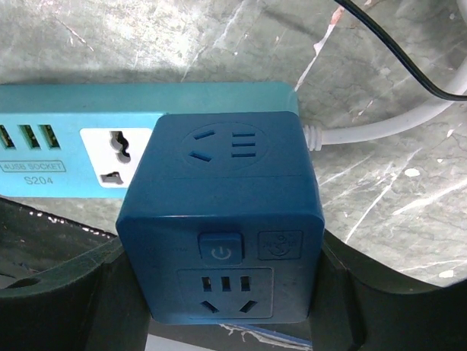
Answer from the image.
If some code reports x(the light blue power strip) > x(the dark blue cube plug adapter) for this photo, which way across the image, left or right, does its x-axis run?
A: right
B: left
B
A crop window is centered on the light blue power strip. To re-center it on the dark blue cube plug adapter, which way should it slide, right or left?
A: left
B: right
B
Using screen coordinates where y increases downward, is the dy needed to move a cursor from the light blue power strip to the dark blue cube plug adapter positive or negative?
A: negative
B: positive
B
